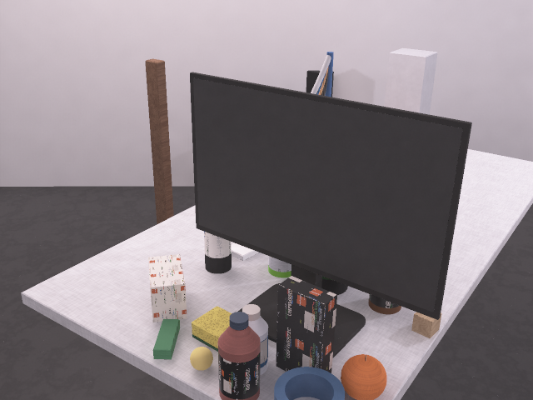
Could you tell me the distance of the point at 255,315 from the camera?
3.103 feet

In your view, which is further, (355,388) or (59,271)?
(59,271)

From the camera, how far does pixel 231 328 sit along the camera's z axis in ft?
2.91

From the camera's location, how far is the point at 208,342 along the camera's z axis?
1047mm

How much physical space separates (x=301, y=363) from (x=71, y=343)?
60.17 inches

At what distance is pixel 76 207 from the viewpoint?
3366 mm

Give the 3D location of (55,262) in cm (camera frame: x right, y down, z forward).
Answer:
(-102.8, 30.2, 278.6)

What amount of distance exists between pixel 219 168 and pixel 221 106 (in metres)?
0.13

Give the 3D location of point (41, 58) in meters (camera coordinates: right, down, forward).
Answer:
(-1.307, -0.819, 3.319)

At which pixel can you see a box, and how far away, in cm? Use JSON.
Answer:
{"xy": [167, 287], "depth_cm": 109.1}

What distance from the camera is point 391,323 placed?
112.2 cm

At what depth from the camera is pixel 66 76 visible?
336.5cm

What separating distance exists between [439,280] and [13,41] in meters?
3.10

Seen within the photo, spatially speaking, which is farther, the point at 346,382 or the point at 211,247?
the point at 211,247

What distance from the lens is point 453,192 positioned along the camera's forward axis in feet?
2.76

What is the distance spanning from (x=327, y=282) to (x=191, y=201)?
2348 mm

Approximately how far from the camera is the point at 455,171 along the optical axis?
2.722 ft

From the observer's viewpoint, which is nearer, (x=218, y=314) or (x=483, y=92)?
(x=218, y=314)
